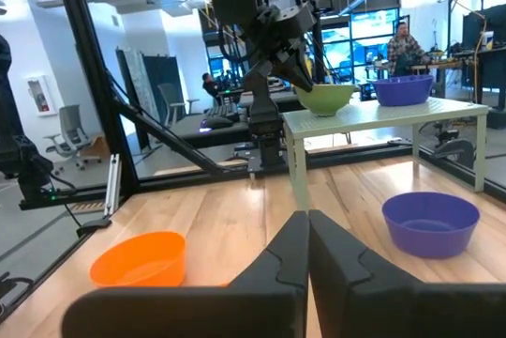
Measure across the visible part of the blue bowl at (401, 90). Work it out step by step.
Actual size ~ 10.2 cm
Edges: (376, 93), (431, 88)
Size in the image = sqrt((431 - 376)**2 + (93 - 88)**2) = 55 px
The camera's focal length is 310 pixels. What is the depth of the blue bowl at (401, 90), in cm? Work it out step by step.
Distance from the camera = focal length * actual size / size in the image = 310 * 10.2 / 55 = 57.5 cm
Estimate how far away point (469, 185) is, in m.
0.56
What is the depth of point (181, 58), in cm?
445.1
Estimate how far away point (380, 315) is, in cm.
4.9
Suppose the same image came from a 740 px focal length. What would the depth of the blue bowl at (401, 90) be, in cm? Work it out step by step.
Distance from the camera = focal length * actual size / size in the image = 740 * 10.2 / 55 = 137.2 cm
